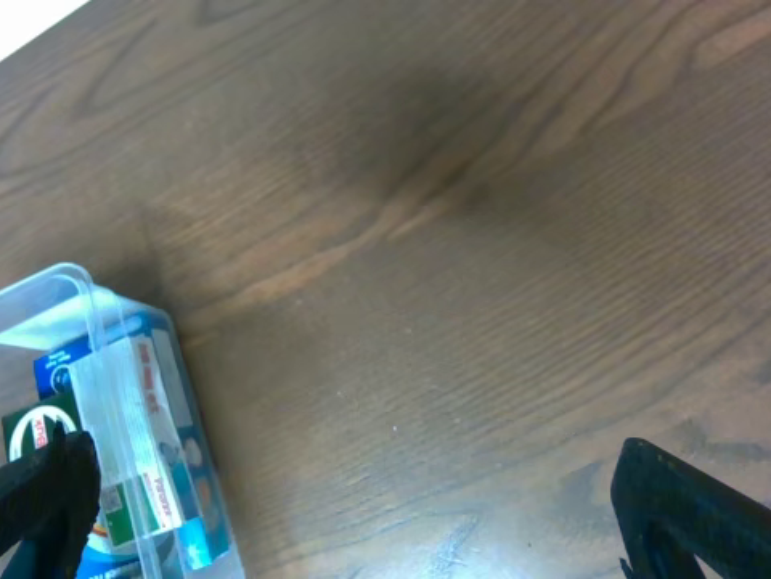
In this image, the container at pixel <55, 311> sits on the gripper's left.
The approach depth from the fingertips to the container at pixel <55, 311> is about eight inches.
